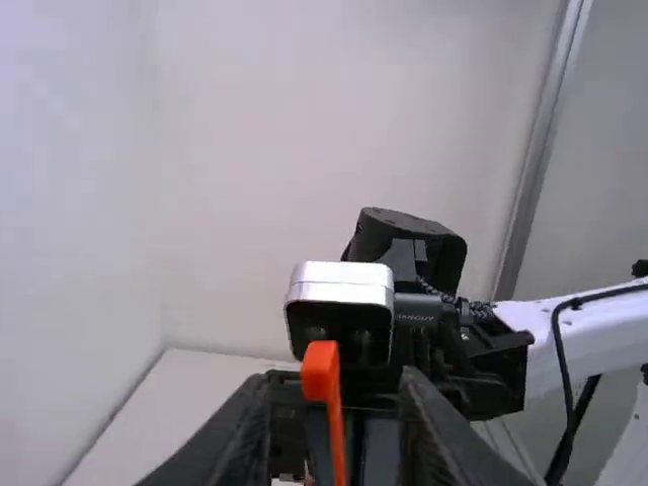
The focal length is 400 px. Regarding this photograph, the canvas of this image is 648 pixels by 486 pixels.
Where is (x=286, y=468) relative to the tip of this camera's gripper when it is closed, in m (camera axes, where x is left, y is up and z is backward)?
(0.024, -0.076, -0.102)

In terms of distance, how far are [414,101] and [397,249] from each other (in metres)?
0.659

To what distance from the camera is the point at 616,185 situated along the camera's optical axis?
83.8 cm

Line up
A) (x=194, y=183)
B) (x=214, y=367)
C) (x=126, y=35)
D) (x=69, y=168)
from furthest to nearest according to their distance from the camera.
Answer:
(x=214, y=367), (x=194, y=183), (x=126, y=35), (x=69, y=168)

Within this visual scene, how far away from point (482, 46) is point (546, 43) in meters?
0.124

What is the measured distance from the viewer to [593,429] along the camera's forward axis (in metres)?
0.977

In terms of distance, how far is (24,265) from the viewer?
520mm

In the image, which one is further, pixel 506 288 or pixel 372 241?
pixel 506 288

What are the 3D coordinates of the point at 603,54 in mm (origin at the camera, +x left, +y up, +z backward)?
(-525, 373, -758)

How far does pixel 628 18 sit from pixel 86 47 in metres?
0.954

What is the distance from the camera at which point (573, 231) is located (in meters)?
0.874

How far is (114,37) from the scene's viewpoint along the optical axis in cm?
67.5

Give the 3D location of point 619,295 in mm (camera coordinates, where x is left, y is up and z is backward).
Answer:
(-230, -39, -315)

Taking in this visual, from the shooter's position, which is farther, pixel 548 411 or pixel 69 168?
pixel 548 411

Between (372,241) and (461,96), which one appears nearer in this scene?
(372,241)

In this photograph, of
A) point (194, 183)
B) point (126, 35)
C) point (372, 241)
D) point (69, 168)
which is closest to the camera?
point (372, 241)

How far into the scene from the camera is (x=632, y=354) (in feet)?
1.004

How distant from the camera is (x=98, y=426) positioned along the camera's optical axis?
72.6cm

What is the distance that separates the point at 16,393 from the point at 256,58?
69.1 centimetres

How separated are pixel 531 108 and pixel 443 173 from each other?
8.45 inches

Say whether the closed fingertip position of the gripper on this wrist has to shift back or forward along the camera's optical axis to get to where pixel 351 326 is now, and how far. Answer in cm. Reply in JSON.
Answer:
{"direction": "forward", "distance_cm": 6.0}

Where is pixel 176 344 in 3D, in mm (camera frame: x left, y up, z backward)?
(397, -249, -1001)

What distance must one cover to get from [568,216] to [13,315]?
1.013 meters

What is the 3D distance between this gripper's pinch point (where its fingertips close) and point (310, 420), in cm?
8.0

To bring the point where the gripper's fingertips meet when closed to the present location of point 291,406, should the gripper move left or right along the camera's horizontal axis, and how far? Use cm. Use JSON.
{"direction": "left", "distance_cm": 1.9}

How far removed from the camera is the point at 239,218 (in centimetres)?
89.6

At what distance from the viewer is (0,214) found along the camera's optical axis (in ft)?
1.566
